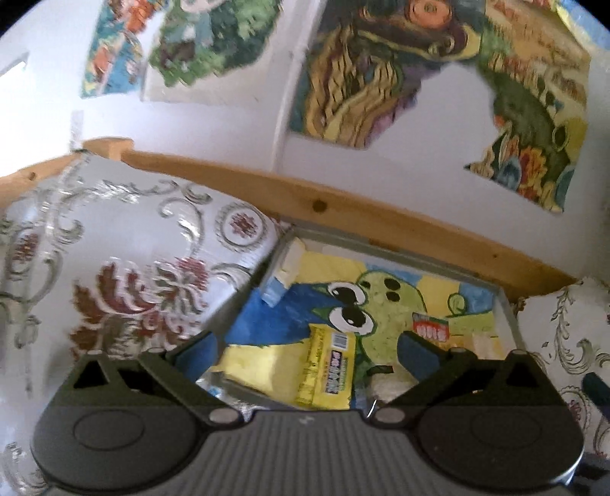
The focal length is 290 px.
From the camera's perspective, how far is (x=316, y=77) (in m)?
0.370

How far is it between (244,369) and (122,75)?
2.031ft

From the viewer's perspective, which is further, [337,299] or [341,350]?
[337,299]

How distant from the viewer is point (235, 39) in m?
0.354

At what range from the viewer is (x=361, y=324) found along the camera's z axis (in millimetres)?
332

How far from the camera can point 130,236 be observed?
0.258 m

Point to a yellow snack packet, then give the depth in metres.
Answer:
(328,370), 0.263 metres

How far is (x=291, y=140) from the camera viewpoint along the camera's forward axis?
1.387 feet

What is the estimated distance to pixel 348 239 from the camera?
16.00 inches

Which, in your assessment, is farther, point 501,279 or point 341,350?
point 501,279

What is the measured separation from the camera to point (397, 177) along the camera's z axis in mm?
422

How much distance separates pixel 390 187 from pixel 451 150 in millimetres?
121

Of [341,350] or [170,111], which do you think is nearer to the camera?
[341,350]

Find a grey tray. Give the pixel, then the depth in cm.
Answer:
[263,328], 28.9 cm

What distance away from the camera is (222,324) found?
10.89 inches

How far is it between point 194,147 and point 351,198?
11.76 inches

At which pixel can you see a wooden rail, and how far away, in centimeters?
(381, 213), 38.5 centimeters

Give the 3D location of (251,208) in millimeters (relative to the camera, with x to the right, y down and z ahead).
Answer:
(-76, -75, 366)

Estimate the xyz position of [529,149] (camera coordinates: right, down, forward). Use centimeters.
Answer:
(38.4, -20.0, 34.6)

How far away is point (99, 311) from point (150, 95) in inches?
17.31

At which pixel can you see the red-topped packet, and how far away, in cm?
(431, 328), 31.5 cm
